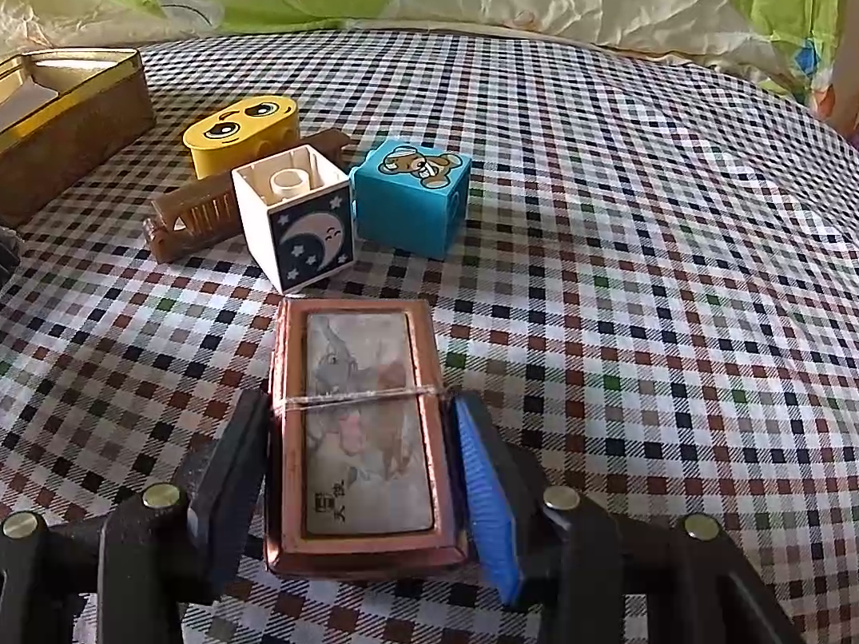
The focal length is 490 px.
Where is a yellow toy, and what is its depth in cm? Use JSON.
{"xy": [260, 127], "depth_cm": 21.3}
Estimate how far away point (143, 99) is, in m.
0.278
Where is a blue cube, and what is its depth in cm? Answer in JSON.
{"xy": [411, 192], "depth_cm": 17.4}
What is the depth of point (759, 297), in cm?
16.3
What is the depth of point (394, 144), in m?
0.197
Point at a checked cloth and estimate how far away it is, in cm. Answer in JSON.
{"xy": [682, 296], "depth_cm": 16.8}
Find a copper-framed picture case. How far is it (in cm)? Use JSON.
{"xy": [362, 502], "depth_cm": 9.5}
